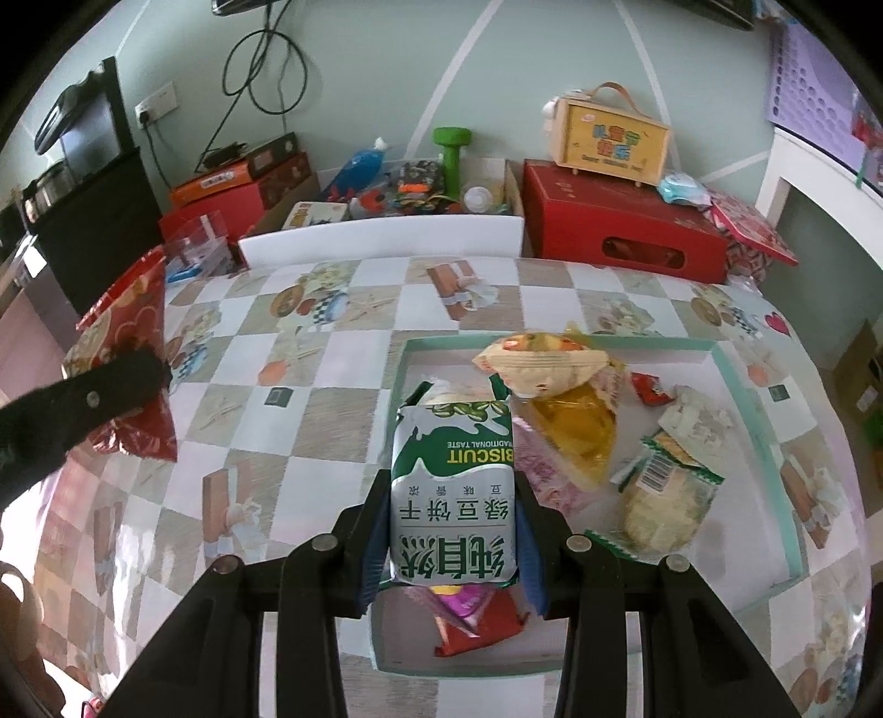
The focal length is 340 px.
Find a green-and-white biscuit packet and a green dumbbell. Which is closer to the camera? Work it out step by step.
Green-and-white biscuit packet: at (452, 502), depth ≈ 10.2 cm
Green dumbbell: at (452, 138), depth ≈ 48.5 cm
Compare the depths: 10.2 < 48.5
Closer: green-and-white biscuit packet
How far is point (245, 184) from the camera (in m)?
0.444
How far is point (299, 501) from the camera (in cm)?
21.5
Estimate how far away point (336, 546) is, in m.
0.076
